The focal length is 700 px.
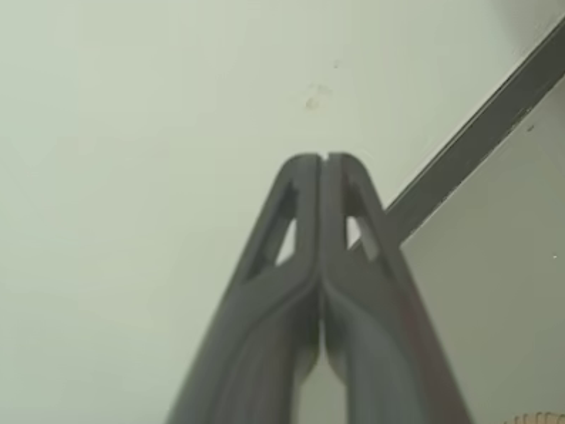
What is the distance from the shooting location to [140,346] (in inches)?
34.69

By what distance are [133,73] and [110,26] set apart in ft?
0.161

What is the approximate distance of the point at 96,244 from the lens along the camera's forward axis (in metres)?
0.767

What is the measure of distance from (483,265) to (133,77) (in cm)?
38.5

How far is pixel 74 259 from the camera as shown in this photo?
0.777m

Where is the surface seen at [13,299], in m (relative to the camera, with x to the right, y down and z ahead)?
(-0.292, 0.094, 0.806)

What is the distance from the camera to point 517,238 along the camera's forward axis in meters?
0.670

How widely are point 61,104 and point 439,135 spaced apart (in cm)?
37.4

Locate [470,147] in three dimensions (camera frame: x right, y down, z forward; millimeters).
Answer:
(203, -70, 736)

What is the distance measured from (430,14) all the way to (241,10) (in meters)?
0.175

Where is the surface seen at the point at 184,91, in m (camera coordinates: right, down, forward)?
(-0.091, -0.114, 0.659)

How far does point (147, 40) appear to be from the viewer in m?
0.621

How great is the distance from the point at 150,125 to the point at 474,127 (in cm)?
33.1

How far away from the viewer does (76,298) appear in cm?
81.4

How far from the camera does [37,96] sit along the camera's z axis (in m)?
0.645

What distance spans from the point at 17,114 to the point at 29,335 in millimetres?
301

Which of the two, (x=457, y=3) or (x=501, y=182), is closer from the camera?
(x=457, y=3)

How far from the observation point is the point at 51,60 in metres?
0.624

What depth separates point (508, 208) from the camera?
0.693 metres
